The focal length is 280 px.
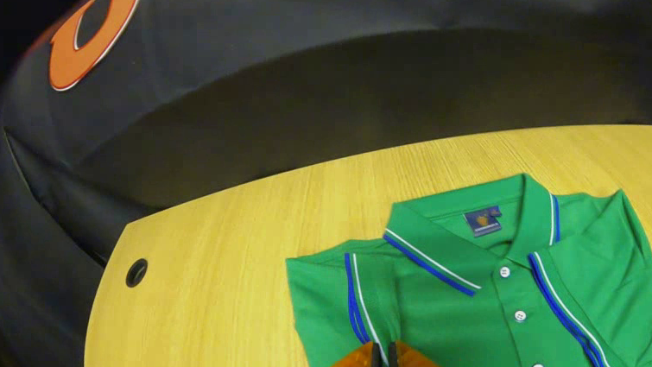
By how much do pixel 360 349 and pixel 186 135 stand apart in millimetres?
356

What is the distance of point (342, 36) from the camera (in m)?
0.25

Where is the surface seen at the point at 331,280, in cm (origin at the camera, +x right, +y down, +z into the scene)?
(0.2, 8.8, 21.0)

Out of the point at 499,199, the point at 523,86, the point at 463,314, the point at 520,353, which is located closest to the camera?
the point at 520,353

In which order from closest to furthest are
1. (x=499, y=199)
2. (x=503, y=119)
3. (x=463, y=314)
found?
1. (x=463, y=314)
2. (x=499, y=199)
3. (x=503, y=119)

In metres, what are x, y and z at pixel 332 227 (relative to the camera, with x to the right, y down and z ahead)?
(0.007, 0.051, 0.279)

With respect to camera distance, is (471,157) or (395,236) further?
(471,157)

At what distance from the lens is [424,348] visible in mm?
141

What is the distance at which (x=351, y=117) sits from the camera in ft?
1.08

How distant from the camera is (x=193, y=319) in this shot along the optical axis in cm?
23.3

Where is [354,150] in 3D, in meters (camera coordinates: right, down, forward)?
(0.037, -0.051, 0.369)

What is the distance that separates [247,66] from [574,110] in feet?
1.43

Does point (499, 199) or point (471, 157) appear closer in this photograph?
point (499, 199)

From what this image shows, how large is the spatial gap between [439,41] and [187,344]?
434mm

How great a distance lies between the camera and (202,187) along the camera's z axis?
420 millimetres

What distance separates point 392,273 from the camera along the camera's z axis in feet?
0.65

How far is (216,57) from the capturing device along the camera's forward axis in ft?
0.89

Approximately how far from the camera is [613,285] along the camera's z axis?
111 millimetres

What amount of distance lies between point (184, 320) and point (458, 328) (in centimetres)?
27.0

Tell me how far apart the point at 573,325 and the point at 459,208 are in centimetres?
15.8

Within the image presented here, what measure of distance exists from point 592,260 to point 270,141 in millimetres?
382

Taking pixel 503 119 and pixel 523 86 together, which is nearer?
pixel 523 86

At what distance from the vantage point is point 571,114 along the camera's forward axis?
0.28 meters
